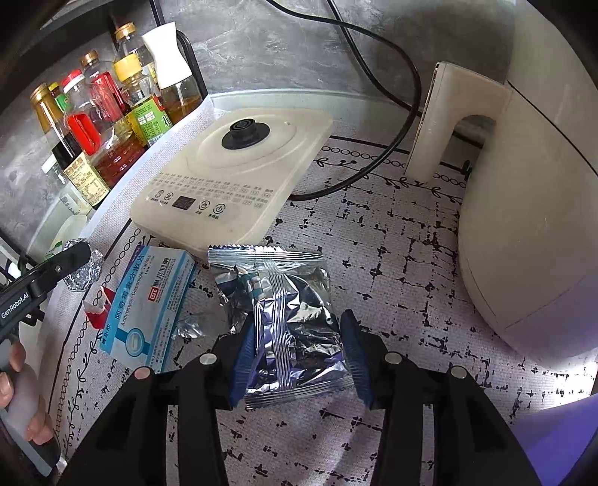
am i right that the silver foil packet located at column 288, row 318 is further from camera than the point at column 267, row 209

no

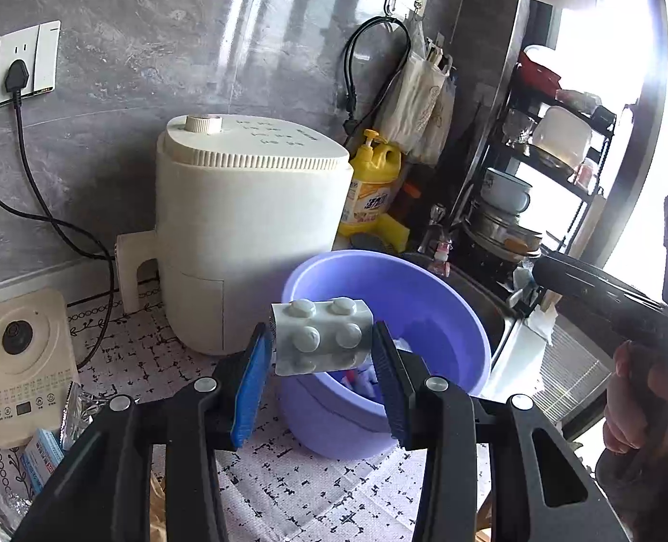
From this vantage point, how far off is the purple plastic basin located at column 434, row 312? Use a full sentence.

From the lens, the purple plastic basin located at column 434, row 312 is about 315mm away.

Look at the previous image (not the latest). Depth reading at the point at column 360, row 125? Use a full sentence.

The scene depth at the point at column 360, row 125 is 241mm.

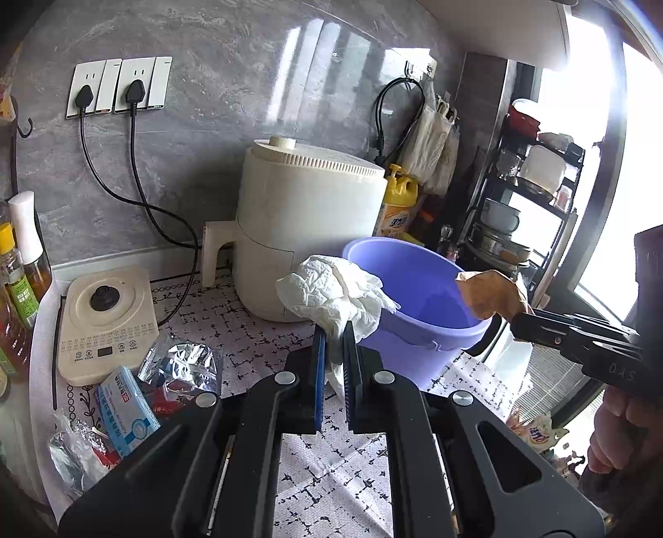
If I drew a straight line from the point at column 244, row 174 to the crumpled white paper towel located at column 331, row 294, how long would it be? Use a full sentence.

The crumpled white paper towel located at column 331, row 294 lies at a distance from the point at column 244, row 174 of about 281mm.

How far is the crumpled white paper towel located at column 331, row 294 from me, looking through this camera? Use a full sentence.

Relative to the camera, the crumpled white paper towel located at column 331, row 294 sits at a depth of 122mm.

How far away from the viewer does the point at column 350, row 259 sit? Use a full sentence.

The point at column 350, row 259 sits 294mm from the camera.

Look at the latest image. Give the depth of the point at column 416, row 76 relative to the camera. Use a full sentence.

The scene depth at the point at column 416, row 76 is 543mm.

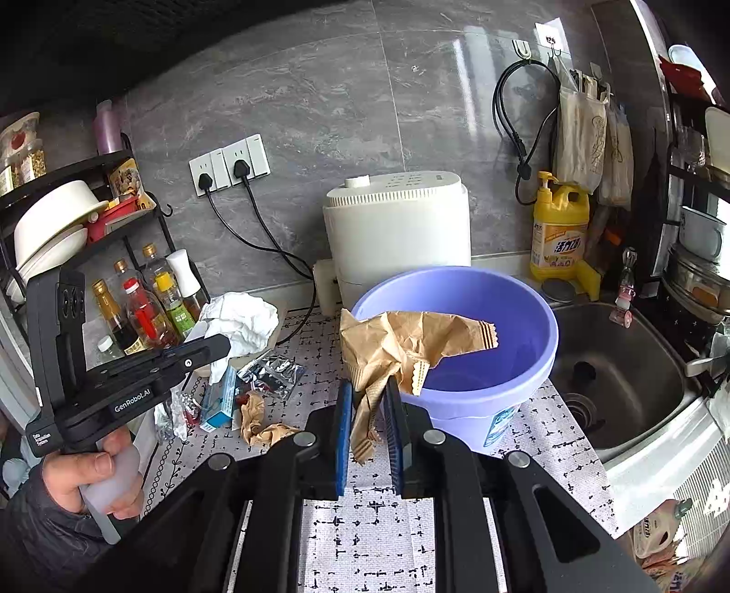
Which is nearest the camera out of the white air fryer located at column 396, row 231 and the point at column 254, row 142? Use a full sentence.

Of the white air fryer located at column 396, row 231 and the point at column 254, row 142, the camera is closer to the white air fryer located at column 396, row 231.

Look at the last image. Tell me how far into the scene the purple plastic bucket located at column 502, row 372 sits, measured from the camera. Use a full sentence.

Along the camera's viewing axis, the purple plastic bucket located at column 502, row 372 is 310mm out.

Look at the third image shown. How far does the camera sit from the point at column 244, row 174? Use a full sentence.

The photo places the point at column 244, row 174 at a depth of 332mm.

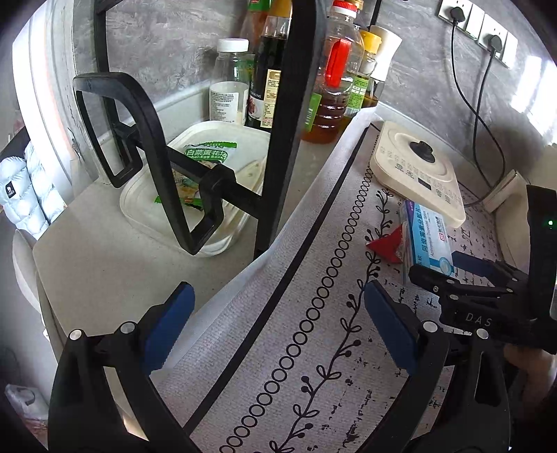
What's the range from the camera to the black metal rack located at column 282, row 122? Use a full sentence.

From where the picture was taken, the black metal rack located at column 282, row 122 is about 72mm away.

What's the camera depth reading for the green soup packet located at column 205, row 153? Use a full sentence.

The distance between the lens and the green soup packet located at column 205, row 153 is 192mm.

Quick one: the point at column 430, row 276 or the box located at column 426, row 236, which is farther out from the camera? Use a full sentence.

Measured from the camera, the farther of the box located at column 426, row 236 and the point at column 430, row 276 is the box located at column 426, row 236.

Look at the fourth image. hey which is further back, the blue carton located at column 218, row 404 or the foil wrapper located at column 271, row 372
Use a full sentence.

Ranking the blue carton located at column 218, row 404 and the foil wrapper located at column 271, row 372 by depth, the farther comes out as the foil wrapper.

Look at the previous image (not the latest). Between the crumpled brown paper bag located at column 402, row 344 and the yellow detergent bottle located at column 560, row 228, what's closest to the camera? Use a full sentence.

The crumpled brown paper bag located at column 402, row 344 and the yellow detergent bottle located at column 560, row 228 differ in depth, and the closer of them is the crumpled brown paper bag.

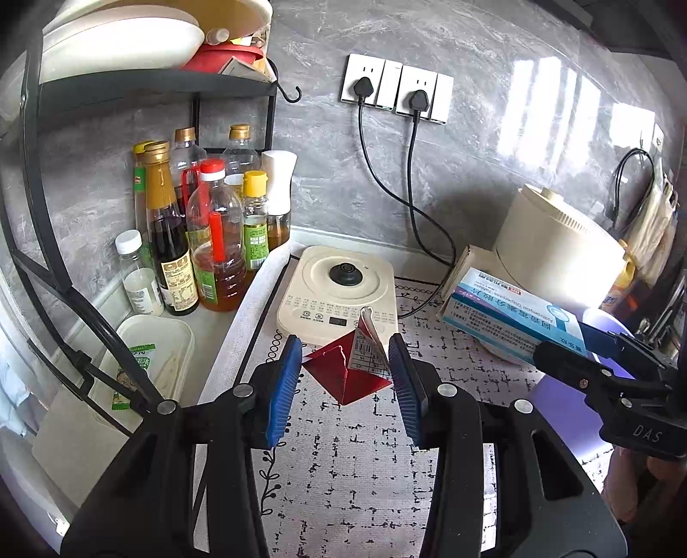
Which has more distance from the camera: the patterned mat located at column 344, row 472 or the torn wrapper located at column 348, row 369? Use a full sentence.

Of the pair the torn wrapper located at column 348, row 369 and the patterned mat located at column 344, row 472, the one farther out is the patterned mat.

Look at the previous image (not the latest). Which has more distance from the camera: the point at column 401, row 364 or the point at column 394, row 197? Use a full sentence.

Between the point at column 394, row 197 and the point at column 401, row 364, the more distant from the lens is the point at column 394, row 197.

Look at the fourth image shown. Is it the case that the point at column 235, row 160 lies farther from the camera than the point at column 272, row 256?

no

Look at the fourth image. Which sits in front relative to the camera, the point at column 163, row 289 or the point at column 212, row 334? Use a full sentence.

Between the point at column 212, row 334 and the point at column 163, row 289, the nearer to the camera turns out to be the point at column 212, row 334.

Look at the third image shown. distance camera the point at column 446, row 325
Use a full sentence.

Along the camera's viewing axis, the point at column 446, row 325 is 338mm out.

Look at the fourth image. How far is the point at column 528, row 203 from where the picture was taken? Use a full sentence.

The point at column 528, row 203 is at a depth of 479mm.

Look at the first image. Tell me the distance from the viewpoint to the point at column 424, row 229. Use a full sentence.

The point at column 424, row 229 lies at roughly 174mm from the camera.

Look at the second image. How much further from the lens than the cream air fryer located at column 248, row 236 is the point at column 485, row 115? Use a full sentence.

How much farther the point at column 485, row 115 is than the cream air fryer located at column 248, row 236 from the camera: 365mm.

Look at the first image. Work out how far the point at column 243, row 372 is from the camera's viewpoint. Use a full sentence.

From the lens, the point at column 243, row 372 is about 82mm away.

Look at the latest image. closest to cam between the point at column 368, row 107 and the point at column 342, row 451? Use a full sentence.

The point at column 368, row 107 and the point at column 342, row 451 differ in depth, and the closer of them is the point at column 342, row 451.

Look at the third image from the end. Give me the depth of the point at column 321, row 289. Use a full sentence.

The z-distance from the camera to the point at column 321, row 289 is 504mm.

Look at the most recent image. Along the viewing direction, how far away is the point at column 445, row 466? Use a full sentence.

From the lens, the point at column 445, row 466 is about 45mm away.

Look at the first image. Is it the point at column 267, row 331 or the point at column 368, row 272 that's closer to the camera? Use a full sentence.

Comparing how far the point at column 267, row 331 and the point at column 368, row 272 are from the camera, the nearer is the point at column 267, row 331.

